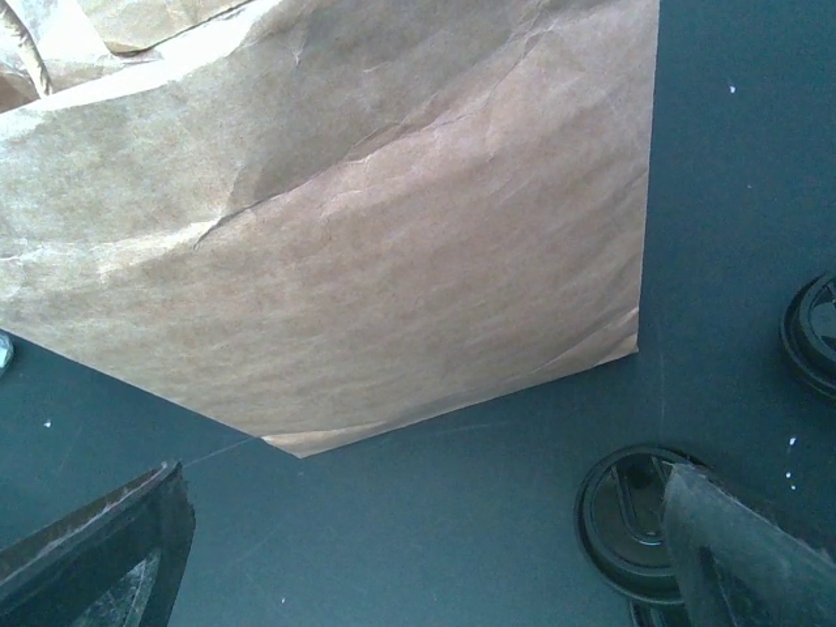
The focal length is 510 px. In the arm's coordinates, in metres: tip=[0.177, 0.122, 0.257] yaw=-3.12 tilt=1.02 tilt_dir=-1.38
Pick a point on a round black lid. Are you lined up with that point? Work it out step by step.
Round black lid: at (807, 323)
Where the gripper would land if lowered vertically: (540, 583)
Offset right in the image ≈ 0.170 m
Offset up in the image ≈ 0.128 m
Image right, in the arm's axes = (cos(yaw), sin(yaw)) = (cos(-3.12), sin(-3.12)) = (-1.000, -0.022)
Image up, in the arm's axes = (-sin(yaw), cos(yaw)) = (0.022, -1.000)
Move = offset right × image right + offset up × image up = 0.170 × (-1.000, -0.022) + 0.128 × (0.022, -1.000) = (-0.167, -0.132) m
Goal = tip + move = (0.177, 0.122) + (-0.167, -0.132) = (0.010, -0.010) m
Distance to move = √((-0.167)² + (-0.132)²) = 0.213 m
Lined up (within 0.02 m)? 0.213 ≥ 0.02, so no
